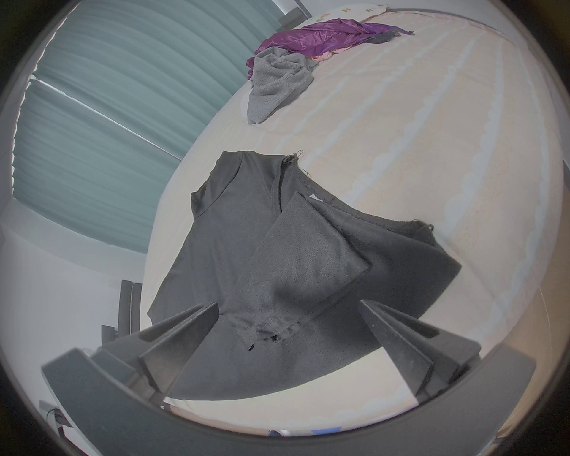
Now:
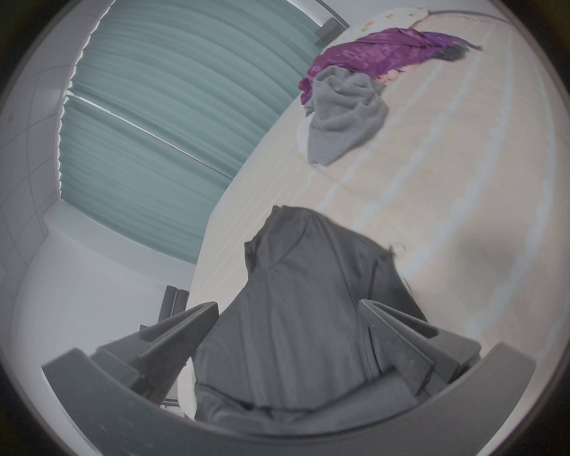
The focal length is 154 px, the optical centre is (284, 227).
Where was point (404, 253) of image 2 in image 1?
[303, 154]
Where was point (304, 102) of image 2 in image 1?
[250, 77]
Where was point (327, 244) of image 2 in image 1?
[254, 168]
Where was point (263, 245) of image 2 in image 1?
[207, 190]
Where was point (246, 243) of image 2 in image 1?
[192, 193]
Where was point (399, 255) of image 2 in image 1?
[300, 157]
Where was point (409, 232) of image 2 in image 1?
[309, 144]
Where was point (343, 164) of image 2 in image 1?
[272, 119]
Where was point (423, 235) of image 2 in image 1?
[318, 143]
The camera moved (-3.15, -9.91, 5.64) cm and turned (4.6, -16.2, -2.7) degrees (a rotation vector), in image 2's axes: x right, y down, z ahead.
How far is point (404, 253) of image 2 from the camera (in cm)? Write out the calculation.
Same point in image 1: (303, 154)
Lens distortion: too large to triangulate
Depth ≈ 12.3 cm
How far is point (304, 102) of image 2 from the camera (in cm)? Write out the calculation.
Same point in image 1: (250, 77)
Lens distortion: too large to triangulate
Depth ≈ 35.2 cm
